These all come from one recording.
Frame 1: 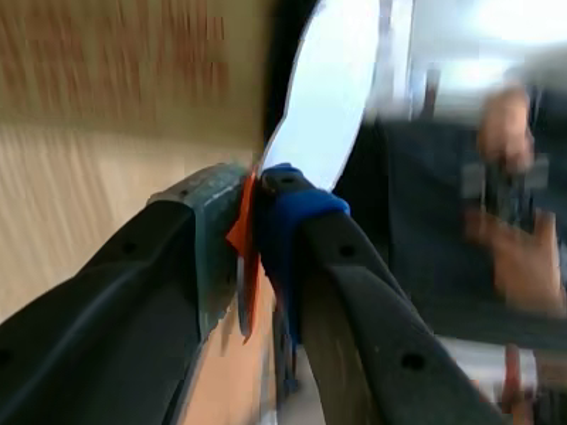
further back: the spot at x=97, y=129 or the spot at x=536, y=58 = spot at x=536, y=58
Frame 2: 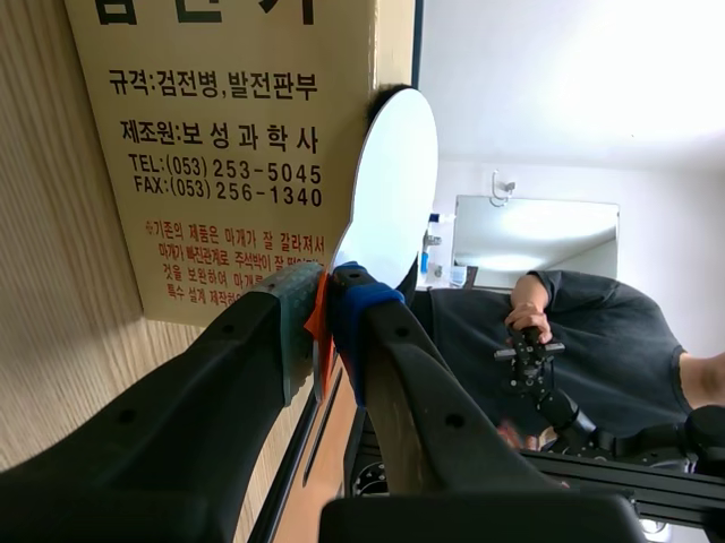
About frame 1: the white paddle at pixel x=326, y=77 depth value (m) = 0.149
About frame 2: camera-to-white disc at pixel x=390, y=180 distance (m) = 0.150
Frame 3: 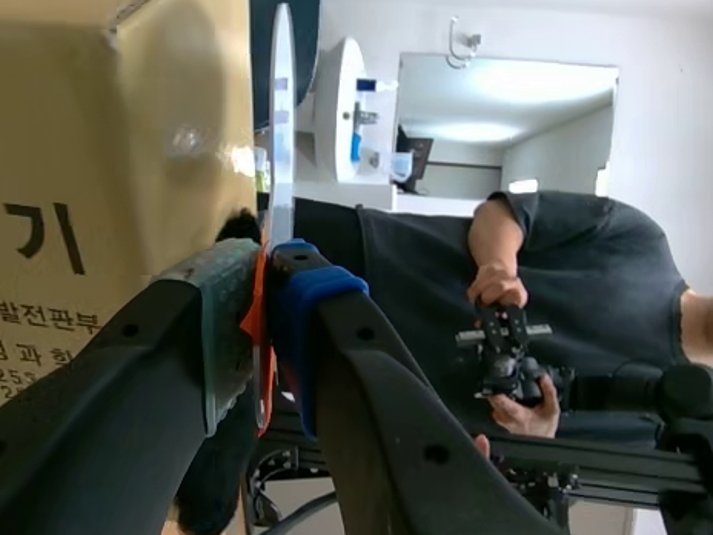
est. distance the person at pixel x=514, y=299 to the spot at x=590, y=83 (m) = 2.188
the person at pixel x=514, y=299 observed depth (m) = 0.919
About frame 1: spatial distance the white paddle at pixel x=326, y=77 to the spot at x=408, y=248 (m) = 0.903
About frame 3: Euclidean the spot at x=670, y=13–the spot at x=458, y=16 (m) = 0.884
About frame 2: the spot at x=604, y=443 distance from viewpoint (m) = 0.893
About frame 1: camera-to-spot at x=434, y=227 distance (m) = 1.017
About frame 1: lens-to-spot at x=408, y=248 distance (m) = 1.020
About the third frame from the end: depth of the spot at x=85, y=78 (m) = 0.154
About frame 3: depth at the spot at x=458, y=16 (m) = 2.687
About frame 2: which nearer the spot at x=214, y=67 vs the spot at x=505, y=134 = spot at x=214, y=67
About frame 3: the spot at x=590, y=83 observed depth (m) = 2.745
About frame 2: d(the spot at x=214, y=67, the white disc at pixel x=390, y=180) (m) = 0.066
